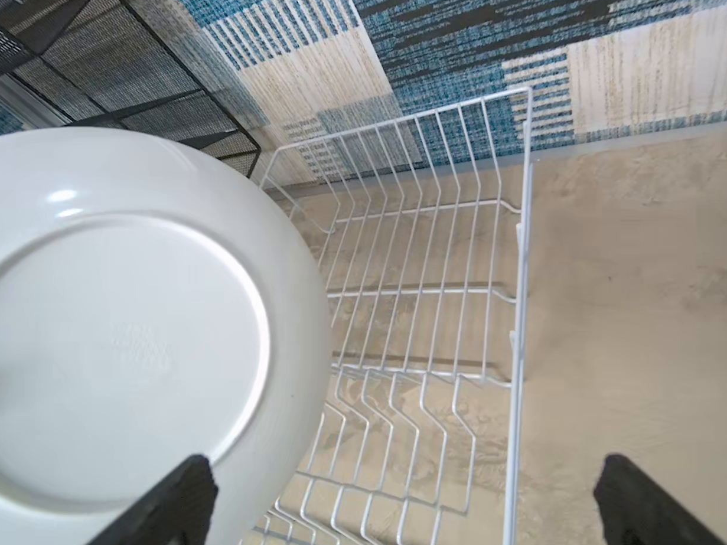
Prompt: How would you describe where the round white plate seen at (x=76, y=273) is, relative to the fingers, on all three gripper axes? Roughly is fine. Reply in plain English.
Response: Measured from the fingertips in the gripper frame, the round white plate lies 0.14 metres to the left, 0.01 metres up and 0.09 metres forward.

